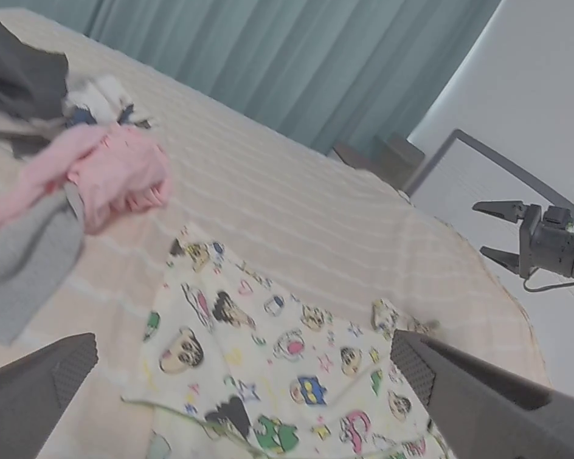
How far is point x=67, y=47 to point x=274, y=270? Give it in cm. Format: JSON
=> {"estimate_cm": 93.1}
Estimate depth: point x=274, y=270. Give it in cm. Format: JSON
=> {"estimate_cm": 51.7}
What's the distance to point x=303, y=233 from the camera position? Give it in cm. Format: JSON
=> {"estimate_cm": 68.6}
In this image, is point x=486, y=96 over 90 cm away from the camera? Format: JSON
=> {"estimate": true}
